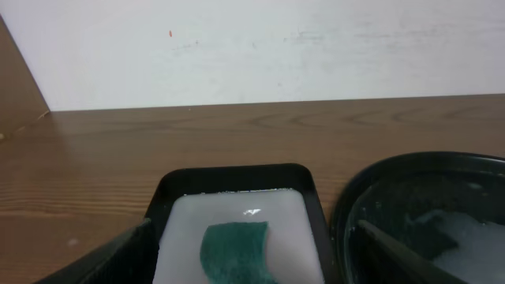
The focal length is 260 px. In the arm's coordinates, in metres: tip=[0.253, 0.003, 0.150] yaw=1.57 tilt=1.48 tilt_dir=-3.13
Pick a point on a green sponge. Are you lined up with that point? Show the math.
Green sponge: pixel (232, 249)
Where the gripper would land if lowered straight down: below the picture
Gap right in the picture ≈ -0.027 m
Gap up in the picture ≈ 0.091 m
Picture right, in the arm's axes = (cos(yaw), sin(yaw)) = (cos(1.57), sin(1.57)) = (0.001, 1.000)
Picture up, in the arm's axes = (-sin(yaw), cos(yaw)) = (-1.000, 0.001)
Move = gap right × picture right + gap up × picture up = -0.027 × (0.001, 1.000) + 0.091 × (-1.000, 0.001) = (-0.091, -0.027) m
New position = tip + move = (0.253, 0.003) + (-0.091, -0.027) = (0.162, -0.024) m
Distance to move = √((-0.091)² + (-0.027)²) = 0.095 m
Lined up (within 0.02 m)? 0.095 ≥ 0.02, so no
